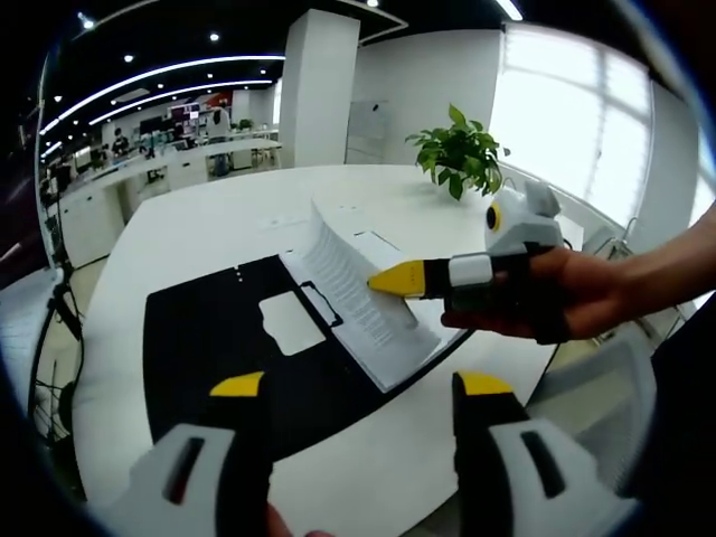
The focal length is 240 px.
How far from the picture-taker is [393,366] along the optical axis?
249mm

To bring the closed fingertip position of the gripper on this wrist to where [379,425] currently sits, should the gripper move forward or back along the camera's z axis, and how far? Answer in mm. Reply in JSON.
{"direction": "forward", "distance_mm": 84}

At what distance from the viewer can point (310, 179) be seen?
34.83 inches

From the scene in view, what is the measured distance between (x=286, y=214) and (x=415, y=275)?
487 mm

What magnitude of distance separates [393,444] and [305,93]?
3.012 metres

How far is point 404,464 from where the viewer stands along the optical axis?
0.164 m

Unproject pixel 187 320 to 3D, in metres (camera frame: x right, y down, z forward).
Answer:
(-0.250, 0.075, 0.267)

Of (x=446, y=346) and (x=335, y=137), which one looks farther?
(x=335, y=137)

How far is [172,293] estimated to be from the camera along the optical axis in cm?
30.3

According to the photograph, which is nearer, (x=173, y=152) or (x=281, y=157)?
(x=173, y=152)

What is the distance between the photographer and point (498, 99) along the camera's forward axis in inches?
65.28

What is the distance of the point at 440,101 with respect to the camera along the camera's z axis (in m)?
2.144

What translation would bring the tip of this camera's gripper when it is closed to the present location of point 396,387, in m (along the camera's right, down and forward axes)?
(0.037, 0.075, 0.122)

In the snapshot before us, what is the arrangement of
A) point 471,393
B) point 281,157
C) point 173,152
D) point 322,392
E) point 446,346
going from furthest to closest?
point 281,157, point 173,152, point 446,346, point 322,392, point 471,393

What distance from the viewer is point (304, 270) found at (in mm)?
383

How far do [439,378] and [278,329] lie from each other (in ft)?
0.691

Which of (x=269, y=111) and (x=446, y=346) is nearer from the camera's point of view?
(x=446, y=346)

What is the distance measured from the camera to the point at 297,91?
82.37 inches

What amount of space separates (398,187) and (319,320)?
75.5cm

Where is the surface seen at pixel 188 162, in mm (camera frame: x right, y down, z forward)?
(-1576, -969, 1574)

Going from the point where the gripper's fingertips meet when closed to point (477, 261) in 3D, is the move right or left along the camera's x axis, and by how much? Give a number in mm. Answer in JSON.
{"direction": "right", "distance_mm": 81}

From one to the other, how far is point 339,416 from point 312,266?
0.787ft

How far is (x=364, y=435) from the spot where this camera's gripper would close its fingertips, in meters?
0.129

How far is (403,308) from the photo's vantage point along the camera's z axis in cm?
21.5

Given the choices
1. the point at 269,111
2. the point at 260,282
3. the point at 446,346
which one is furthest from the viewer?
the point at 269,111

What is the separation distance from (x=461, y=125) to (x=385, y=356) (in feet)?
2.809

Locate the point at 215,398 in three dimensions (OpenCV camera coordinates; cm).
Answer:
(-5.8, 5.2, 7.0)
